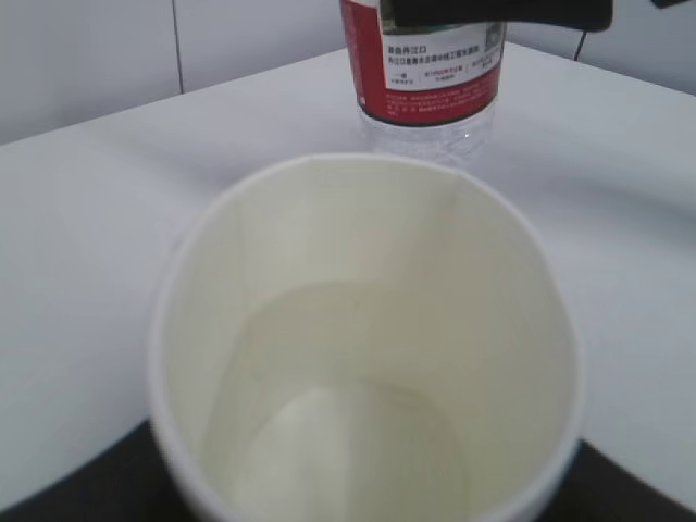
Query: The spot at pixel (688, 392) and the spot at pixel (621, 315): which is further from the camera?
1: the spot at pixel (621, 315)
2: the spot at pixel (688, 392)
Result: 1
Query: Of the spot at pixel (232, 94) and the spot at pixel (112, 310), which sits deeper in the scene?
1: the spot at pixel (112, 310)
2: the spot at pixel (232, 94)
Result: 2
Query: Calculate the distance from the spot at pixel (621, 315) to the spot at pixel (84, 78).
1: 13.7 centimetres
2: 34.8 centimetres
3: 21.8 centimetres
Result: 2
Query: Find the distance between the spot at pixel (552, 109) and the camera.
1: 85.2 centimetres
2: 160.9 centimetres
3: 45.1 centimetres
Result: 3
Query: The spot at pixel (688, 392) is how far from the spot at pixel (153, 20)?
1: 17.6 centimetres
2: 37.9 centimetres
Result: 2
